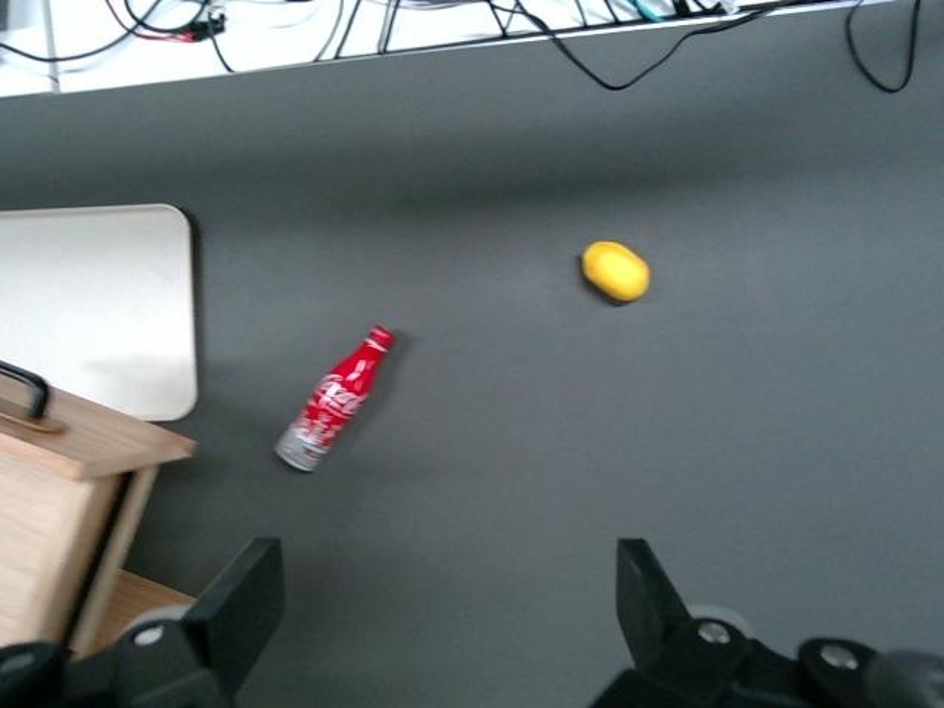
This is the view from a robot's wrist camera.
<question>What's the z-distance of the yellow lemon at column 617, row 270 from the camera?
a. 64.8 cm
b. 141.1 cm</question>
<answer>a</answer>
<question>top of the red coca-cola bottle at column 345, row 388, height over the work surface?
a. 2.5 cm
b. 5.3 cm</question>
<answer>b</answer>
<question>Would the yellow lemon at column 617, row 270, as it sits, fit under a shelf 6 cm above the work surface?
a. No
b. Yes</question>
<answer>b</answer>
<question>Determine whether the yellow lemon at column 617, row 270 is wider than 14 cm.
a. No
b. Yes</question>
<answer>a</answer>
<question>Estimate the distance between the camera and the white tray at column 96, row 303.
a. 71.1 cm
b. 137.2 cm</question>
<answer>a</answer>
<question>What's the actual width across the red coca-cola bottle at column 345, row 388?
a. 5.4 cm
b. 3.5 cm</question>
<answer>a</answer>
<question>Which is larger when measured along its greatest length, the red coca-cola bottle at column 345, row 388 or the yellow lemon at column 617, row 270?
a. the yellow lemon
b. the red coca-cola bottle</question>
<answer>b</answer>
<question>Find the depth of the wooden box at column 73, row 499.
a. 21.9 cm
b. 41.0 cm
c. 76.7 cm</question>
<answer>b</answer>
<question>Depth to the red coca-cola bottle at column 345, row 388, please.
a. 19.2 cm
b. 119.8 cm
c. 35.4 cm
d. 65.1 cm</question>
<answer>d</answer>
